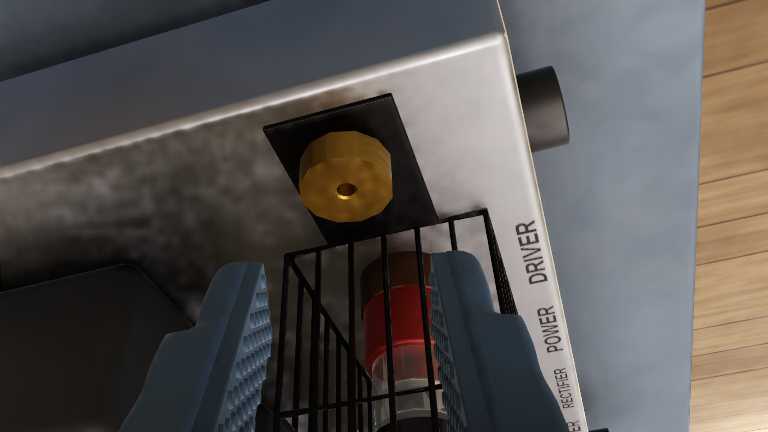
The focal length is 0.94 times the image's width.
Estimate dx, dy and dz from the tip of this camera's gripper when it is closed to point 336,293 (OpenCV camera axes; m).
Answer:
(-0.011, 0.012, 0.116)

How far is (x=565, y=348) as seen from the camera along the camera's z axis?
0.316 meters

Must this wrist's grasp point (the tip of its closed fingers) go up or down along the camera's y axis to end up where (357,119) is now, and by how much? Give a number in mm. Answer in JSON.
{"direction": "up", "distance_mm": 46}

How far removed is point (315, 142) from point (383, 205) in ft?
0.091

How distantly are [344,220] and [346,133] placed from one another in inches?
1.12

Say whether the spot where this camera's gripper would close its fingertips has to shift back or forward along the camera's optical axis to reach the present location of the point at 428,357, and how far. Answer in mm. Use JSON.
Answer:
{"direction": "forward", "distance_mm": 51}

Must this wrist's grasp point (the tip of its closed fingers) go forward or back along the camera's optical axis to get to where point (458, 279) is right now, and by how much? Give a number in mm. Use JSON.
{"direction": "back", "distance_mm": 18}

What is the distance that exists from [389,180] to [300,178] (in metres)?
0.026

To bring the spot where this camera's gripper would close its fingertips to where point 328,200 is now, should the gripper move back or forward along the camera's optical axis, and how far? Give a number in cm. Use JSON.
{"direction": "forward", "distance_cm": 5.2}

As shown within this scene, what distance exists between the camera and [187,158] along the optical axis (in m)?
0.223

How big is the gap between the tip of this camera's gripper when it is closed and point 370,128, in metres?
0.068

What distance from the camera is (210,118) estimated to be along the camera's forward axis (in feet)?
0.695

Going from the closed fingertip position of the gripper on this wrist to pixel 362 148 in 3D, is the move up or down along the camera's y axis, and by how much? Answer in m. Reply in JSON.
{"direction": "up", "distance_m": 0.037}

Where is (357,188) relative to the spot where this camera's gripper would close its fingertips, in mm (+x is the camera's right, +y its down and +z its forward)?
(0, -26, 49)

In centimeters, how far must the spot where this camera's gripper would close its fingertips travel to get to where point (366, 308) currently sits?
9.6

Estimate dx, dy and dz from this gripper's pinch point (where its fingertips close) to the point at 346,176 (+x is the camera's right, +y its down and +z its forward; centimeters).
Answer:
(-0.3, -2.9, 4.5)

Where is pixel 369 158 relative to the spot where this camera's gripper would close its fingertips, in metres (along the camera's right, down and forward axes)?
(0.004, -0.034, 0.042)

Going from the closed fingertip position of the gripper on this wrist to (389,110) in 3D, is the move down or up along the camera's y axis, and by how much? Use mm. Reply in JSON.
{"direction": "up", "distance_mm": 49}

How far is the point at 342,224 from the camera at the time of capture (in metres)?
0.246

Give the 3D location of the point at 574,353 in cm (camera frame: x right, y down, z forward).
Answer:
(11.8, 8.5, 44.5)
